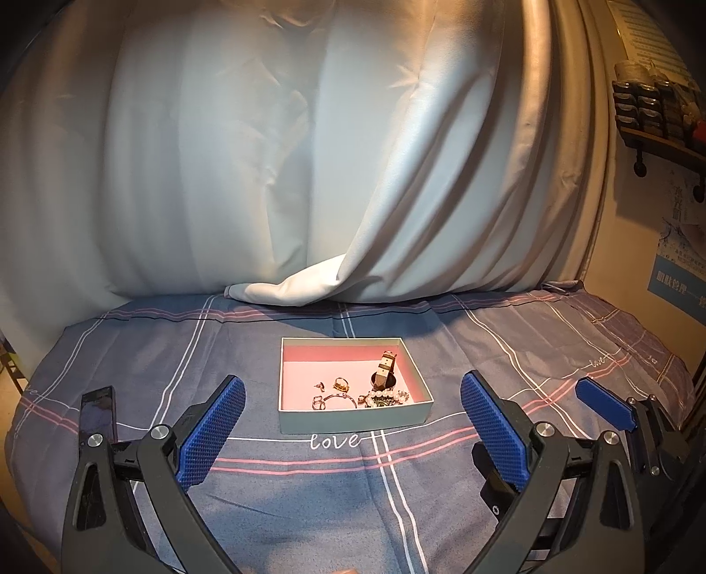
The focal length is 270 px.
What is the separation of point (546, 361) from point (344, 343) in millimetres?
424

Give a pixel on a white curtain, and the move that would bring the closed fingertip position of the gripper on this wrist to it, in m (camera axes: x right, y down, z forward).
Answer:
(308, 155), offset (-0.074, -0.276, 0.279)

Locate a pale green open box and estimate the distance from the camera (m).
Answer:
(353, 423), 0.321 m

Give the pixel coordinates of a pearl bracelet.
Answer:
[383,396]

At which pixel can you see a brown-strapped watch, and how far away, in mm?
(384,370), 387 mm

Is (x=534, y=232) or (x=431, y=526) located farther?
(x=534, y=232)

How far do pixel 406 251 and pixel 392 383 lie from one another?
23.1cm

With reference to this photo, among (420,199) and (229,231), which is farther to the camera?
(229,231)

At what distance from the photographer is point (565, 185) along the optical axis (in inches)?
22.01

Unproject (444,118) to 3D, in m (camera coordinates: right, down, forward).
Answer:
(0.131, -0.258, 0.312)

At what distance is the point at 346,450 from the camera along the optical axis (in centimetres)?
30.6

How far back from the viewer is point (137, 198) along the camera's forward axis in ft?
1.167

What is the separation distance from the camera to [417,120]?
0.307m

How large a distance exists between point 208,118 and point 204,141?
3.9 cm

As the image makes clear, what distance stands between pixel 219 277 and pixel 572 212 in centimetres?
104.7

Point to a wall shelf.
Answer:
(664, 145)

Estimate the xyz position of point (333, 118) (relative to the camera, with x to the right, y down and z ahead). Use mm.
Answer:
(-30, -285, 363)

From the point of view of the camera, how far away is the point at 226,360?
1.403ft

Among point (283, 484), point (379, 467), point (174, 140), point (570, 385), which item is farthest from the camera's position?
point (570, 385)

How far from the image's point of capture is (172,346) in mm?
431

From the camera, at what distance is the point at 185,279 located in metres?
0.540

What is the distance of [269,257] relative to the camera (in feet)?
1.857
